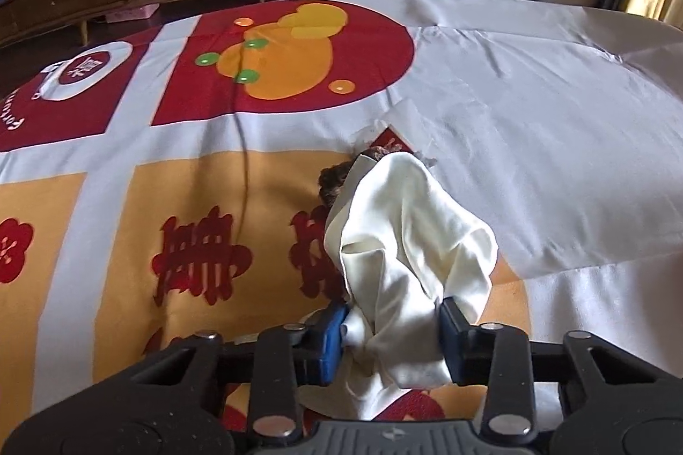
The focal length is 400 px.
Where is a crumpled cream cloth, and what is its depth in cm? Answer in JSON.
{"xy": [413, 230], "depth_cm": 14.4}
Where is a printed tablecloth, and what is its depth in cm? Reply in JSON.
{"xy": [557, 122], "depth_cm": 28.4}
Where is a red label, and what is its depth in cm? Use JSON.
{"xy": [391, 139], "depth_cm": 19.7}
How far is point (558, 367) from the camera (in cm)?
8.3
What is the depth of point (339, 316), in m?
0.12
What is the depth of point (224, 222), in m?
0.19
